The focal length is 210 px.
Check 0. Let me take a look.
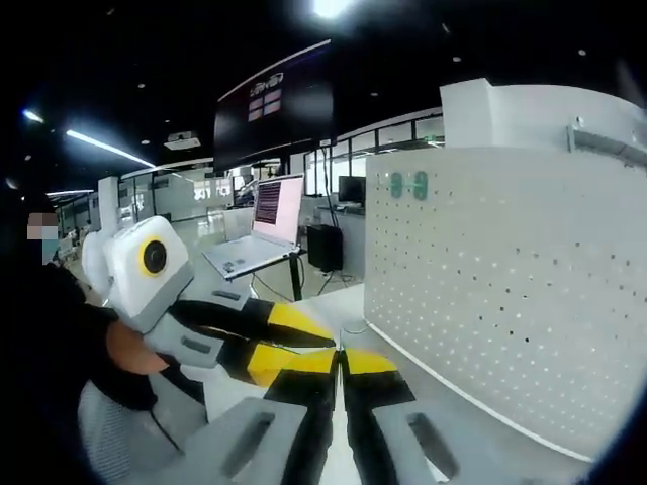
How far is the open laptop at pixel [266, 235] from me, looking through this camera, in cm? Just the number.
79.8
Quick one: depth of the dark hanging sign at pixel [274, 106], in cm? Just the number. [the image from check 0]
52.9
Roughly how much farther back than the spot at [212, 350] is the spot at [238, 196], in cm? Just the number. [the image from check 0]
447.2
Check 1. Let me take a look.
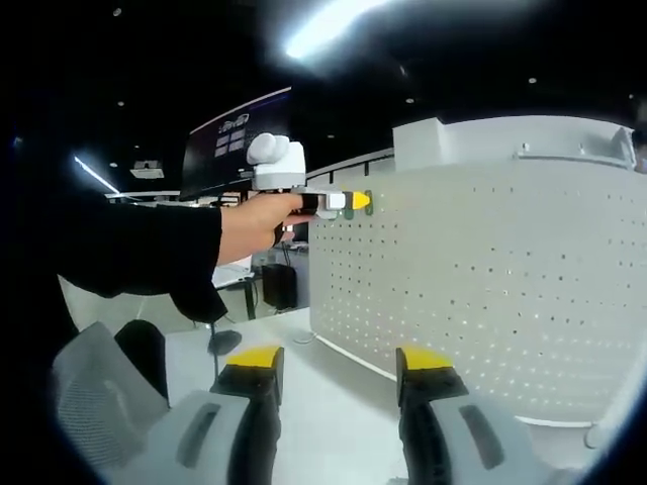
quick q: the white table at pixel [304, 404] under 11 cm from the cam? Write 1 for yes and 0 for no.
0
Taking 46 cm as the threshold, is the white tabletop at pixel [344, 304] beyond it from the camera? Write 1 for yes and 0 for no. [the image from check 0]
1
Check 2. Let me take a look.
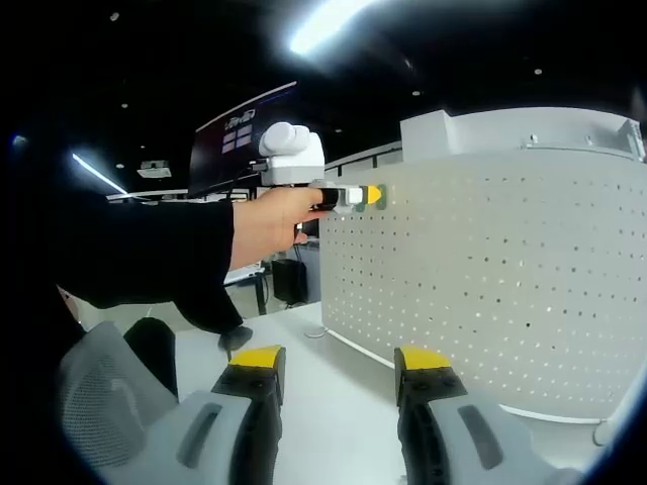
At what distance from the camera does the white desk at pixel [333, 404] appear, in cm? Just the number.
27.1
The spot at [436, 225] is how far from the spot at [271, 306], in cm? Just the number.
266.3
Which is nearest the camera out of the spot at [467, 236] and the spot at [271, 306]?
spot at [467, 236]
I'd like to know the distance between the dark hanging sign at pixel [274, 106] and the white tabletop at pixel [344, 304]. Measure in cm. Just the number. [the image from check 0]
62.4
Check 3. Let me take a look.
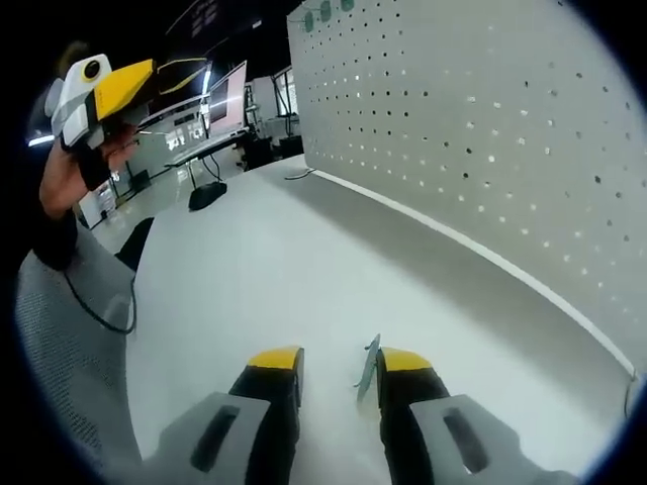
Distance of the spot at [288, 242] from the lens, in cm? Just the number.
24.5
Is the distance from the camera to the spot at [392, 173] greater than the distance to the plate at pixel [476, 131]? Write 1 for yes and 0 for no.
1
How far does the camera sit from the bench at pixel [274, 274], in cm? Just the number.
20.3
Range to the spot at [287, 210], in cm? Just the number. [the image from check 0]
69.9
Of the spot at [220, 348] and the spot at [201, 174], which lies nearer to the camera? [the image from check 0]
spot at [220, 348]
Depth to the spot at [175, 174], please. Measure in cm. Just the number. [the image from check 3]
393.7
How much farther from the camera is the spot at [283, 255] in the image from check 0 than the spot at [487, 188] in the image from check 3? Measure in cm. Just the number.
48.3
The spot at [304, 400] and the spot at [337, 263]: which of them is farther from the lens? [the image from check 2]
spot at [337, 263]
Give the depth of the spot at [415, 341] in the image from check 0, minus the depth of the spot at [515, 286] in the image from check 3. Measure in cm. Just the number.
19.5
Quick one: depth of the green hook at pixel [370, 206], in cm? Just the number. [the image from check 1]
36.5
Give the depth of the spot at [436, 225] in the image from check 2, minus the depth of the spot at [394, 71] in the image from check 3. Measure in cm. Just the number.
11.3
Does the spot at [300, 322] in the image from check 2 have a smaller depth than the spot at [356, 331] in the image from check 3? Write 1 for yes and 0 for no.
0
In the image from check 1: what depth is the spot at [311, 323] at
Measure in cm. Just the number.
53.2
